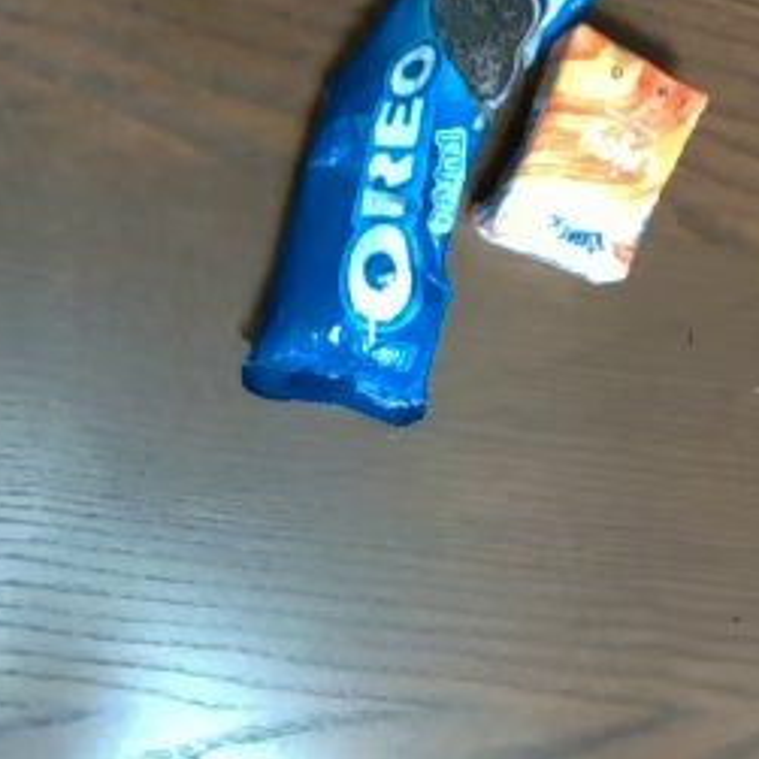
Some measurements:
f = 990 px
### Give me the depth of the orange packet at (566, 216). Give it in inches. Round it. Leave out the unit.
13

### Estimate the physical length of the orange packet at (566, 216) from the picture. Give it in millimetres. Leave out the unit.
71

